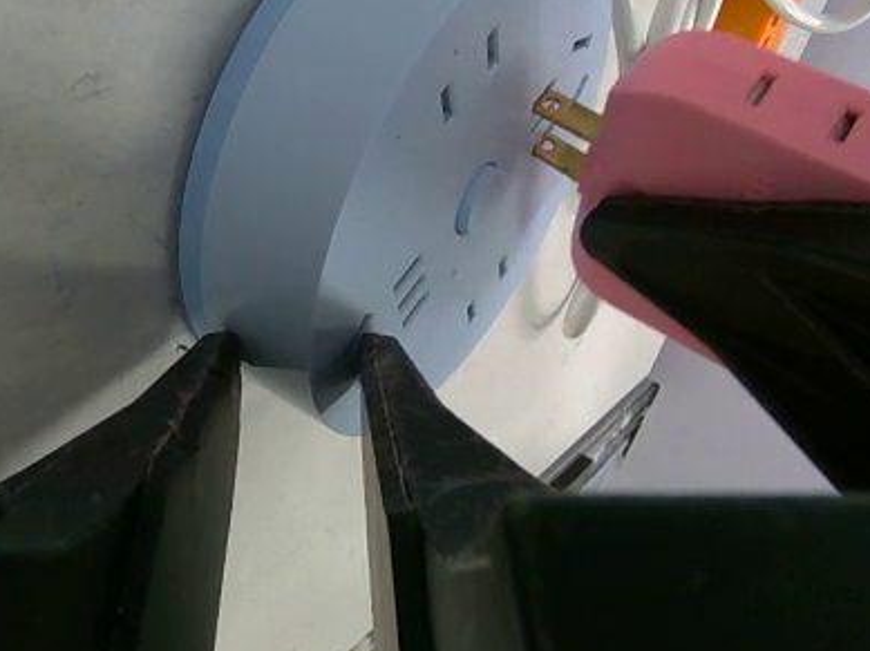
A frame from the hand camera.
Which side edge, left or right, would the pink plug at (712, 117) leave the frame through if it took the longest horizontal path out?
Left
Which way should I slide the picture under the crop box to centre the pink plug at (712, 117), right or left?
Left
